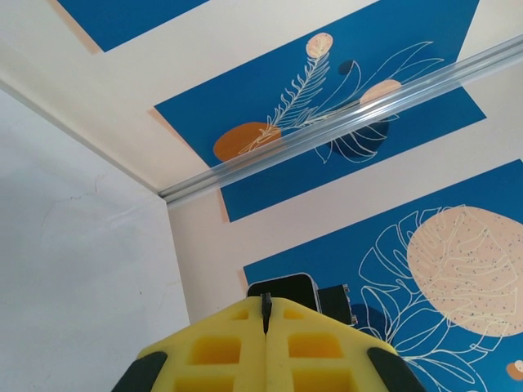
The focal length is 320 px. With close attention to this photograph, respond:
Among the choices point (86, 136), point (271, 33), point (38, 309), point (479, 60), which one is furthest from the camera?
point (479, 60)

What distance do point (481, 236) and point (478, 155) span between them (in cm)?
17.5

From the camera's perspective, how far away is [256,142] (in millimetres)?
751

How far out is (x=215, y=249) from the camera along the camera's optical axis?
0.741 m

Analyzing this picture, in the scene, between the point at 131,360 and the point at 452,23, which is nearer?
the point at 131,360

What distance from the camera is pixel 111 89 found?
0.504 m

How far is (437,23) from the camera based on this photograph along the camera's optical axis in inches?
23.81

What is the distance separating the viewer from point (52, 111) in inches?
19.69

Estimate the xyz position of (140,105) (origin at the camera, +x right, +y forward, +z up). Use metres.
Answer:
(-0.210, 0.551, 0.155)

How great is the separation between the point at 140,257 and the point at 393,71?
0.636 m

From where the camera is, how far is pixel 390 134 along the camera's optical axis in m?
0.737

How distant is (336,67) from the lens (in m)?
0.624

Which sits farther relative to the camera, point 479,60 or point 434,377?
point 479,60

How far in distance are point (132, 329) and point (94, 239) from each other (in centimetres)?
14.3

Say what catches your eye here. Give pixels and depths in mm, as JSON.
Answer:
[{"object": "key", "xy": [265, 309], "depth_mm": 82}]

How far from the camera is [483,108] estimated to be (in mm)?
699

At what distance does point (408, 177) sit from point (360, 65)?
0.255 metres

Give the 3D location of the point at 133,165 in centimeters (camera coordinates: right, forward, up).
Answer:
(-27.0, 67.4, 6.3)
